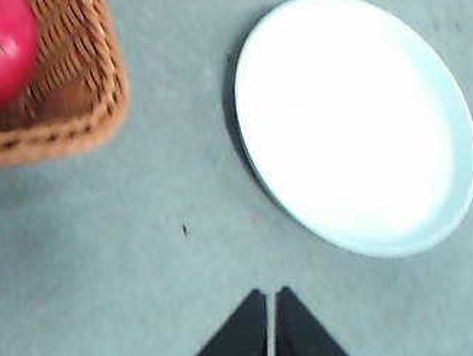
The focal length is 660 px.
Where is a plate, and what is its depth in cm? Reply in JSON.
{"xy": [356, 125], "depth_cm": 45.4}
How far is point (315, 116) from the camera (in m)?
0.441
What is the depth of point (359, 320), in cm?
40.2
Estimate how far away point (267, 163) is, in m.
0.410
